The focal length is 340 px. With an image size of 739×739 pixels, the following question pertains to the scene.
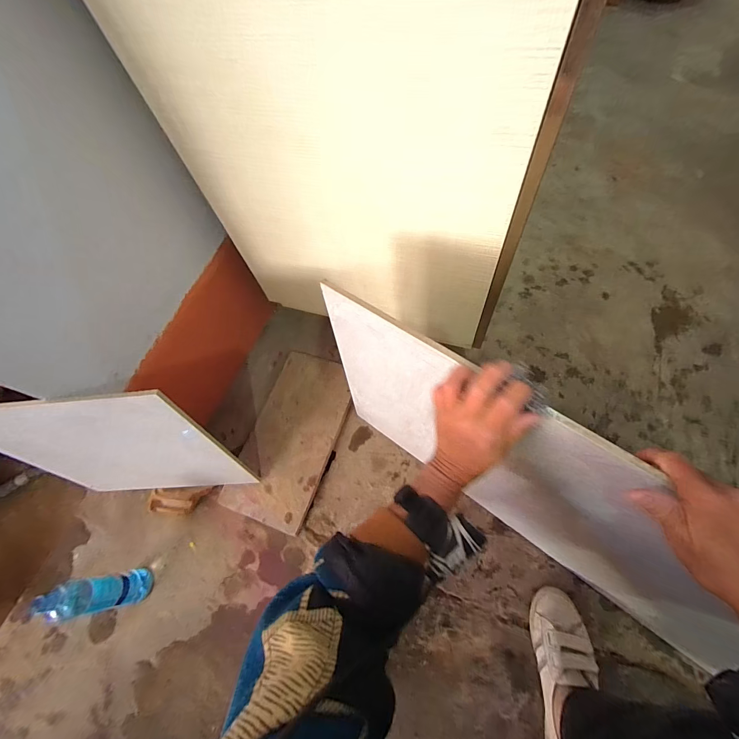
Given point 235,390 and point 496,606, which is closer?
point 496,606

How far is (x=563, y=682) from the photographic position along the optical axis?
1.761 ft

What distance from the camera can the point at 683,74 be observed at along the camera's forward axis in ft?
4.243

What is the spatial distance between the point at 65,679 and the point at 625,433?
1.287m

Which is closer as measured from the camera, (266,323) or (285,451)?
(285,451)

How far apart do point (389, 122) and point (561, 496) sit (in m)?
0.518

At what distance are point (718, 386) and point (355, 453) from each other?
0.823 m

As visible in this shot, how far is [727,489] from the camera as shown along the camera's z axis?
0.265m

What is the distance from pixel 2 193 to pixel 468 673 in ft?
3.504

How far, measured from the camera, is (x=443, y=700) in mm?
601

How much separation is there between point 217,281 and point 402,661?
2.821 feet

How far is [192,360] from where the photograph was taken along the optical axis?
0.773 m

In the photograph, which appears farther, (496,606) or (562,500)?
(496,606)

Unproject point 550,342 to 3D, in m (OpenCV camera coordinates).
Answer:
(0.450, -0.067, 0.848)

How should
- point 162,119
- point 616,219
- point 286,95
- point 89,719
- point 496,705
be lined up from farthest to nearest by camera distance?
1. point 616,219
2. point 89,719
3. point 496,705
4. point 162,119
5. point 286,95

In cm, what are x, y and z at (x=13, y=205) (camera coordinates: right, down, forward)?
(-52.4, -24.1, 50.2)

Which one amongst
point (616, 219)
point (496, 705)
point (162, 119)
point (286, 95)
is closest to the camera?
point (286, 95)

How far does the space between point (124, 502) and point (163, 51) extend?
0.899 m

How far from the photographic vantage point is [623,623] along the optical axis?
24.28 inches

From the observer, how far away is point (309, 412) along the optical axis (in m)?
0.828

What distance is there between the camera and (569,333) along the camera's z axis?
849 mm

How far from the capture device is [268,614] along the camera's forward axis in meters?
0.307

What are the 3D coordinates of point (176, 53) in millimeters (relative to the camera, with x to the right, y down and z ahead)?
(-230, -377, 407)
